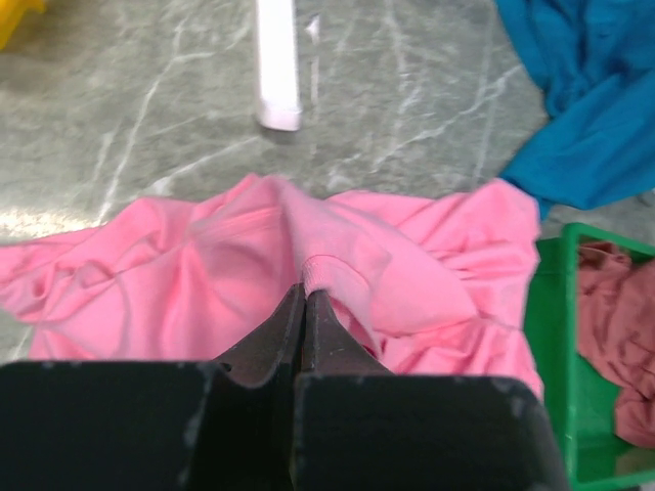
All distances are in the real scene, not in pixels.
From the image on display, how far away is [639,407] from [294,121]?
1.739 ft

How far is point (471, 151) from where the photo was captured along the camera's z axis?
1.348 feet

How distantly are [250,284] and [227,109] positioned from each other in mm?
145

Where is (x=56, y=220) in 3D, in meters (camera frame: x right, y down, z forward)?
(-0.162, -0.017, 0.239)

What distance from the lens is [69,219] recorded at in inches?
9.54

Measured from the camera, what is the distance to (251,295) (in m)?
0.225

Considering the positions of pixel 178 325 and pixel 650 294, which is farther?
pixel 650 294

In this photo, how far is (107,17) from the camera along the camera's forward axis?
262 millimetres

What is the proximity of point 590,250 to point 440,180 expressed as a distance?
0.168 metres

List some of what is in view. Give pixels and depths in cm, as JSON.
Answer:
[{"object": "pink cloth", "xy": [310, 285], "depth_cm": 14.6}]

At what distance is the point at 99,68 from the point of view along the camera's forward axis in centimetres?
25.7

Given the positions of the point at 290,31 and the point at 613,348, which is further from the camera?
the point at 613,348

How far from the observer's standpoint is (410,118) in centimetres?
37.7

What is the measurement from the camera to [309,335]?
9.7 cm

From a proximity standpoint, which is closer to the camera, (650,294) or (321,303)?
(321,303)

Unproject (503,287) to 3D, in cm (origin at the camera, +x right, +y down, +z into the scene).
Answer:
(14.6, 3.3, 33.0)

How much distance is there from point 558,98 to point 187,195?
1.454 ft

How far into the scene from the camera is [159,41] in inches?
10.86
